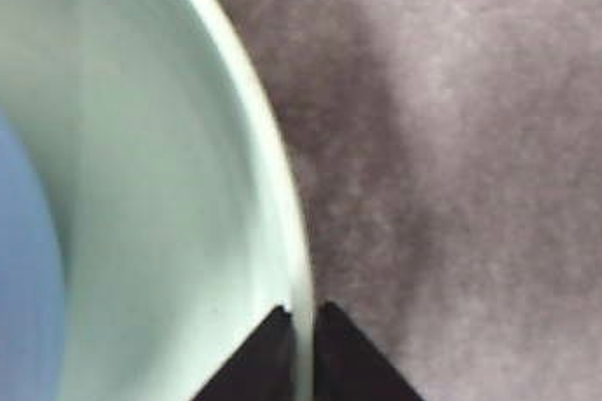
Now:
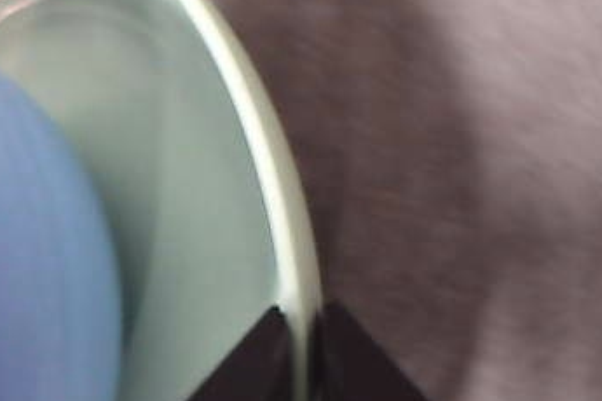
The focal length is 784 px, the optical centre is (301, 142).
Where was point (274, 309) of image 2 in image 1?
on the gripper
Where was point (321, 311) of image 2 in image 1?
on the gripper
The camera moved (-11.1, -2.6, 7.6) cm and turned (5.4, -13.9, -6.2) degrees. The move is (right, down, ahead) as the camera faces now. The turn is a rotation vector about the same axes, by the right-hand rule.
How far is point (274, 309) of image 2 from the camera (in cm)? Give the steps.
In image 1: it moves with the camera, so can't triangulate
Estimated depth ≈ 11.8 cm
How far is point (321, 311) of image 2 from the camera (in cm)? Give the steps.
In image 1: it moves with the camera, so can't triangulate
Estimated depth ≈ 12.0 cm
